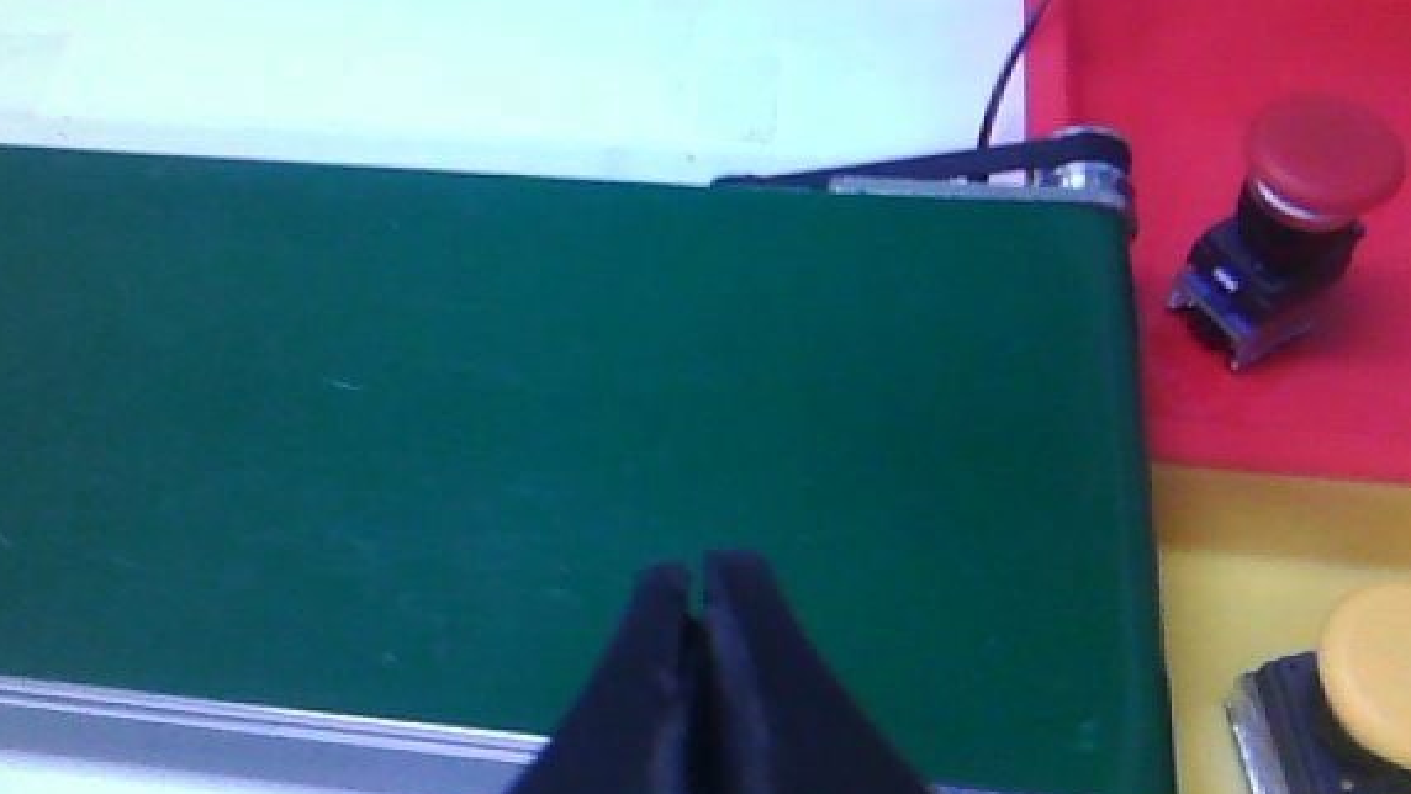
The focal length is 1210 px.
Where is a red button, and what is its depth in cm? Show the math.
Pixel: (1320, 154)
Edges: (1260, 114), (1389, 196)
Apparent size = √((1389 - 1260)² + (196 - 114)²) = 153 px
Real size ≈ 3.6 cm
Distance = focal length × real size / apparent size = 1210 × 3.6 / 153 = 28.5 cm
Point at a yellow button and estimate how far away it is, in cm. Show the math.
Pixel: (1402, 654)
Edges: (1402, 583), (1402, 765)
Apparent size = 765 - 583 = 182 px
Real size ≈ 3.5 cm
Distance = focal length × real size / apparent size = 1210 × 3.5 / 182 = 23.3 cm
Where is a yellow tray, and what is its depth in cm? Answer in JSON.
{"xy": [1266, 551], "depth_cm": 32.3}
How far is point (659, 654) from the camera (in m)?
0.093
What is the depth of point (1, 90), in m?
0.461
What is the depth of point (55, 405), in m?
0.302
